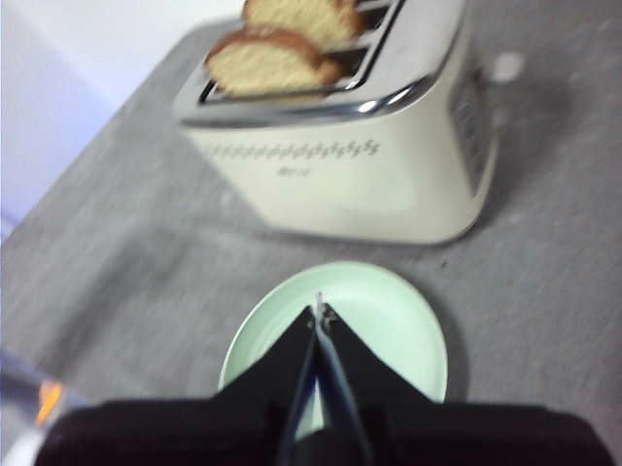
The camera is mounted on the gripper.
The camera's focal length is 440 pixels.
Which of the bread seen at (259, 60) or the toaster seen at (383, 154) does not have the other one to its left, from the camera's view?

The bread.

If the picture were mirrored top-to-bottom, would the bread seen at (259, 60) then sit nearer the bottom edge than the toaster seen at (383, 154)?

Yes.

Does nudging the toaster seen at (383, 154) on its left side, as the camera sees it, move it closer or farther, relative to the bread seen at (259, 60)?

Farther.

